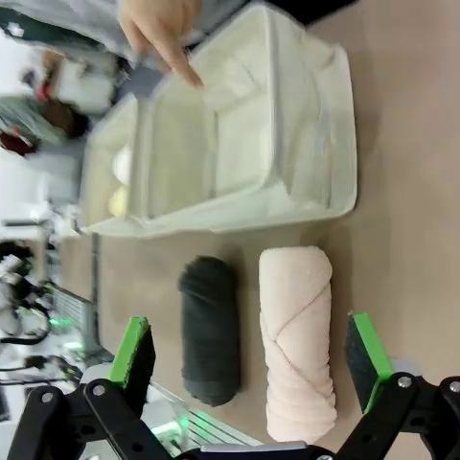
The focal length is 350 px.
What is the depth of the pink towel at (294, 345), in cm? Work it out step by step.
True size: about 6.8 cm
Opposite edges: (265, 346), (329, 344)
Size in pixels = sqrt((329 - 265)^2 + (346 - 344)^2) = 64 px
Depth = focal length * true size / size in pixels = 350 * 6.8 / 64 = 37.2 cm
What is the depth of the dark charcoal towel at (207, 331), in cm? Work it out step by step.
True size: about 7.9 cm
Opposite edges: (183, 332), (239, 330)
Size in pixels = sqrt((239 - 183)^2 + (332 - 330)^2) = 56 px
Depth = focal length * true size / size in pixels = 350 * 7.9 / 56 = 49.4 cm
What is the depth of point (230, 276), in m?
0.495
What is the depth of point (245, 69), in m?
0.440
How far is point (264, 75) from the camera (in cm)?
44.6
